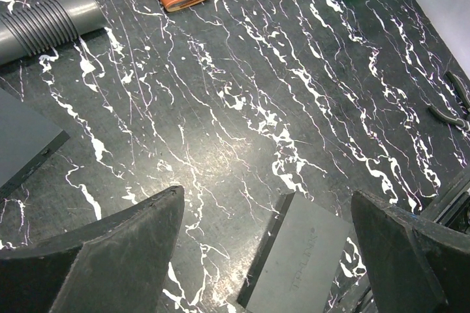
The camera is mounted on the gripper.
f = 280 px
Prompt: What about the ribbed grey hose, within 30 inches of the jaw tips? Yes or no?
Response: yes

